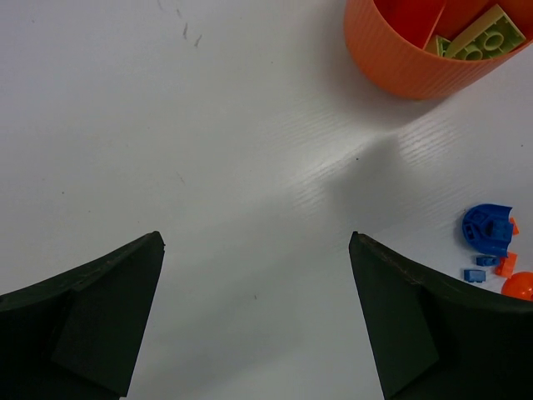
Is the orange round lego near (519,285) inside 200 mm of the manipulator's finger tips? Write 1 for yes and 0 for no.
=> 0
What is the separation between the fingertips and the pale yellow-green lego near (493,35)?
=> 25 cm.
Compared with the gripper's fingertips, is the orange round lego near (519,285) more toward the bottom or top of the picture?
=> Bottom.
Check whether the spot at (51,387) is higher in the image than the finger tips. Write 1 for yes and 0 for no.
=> 0.
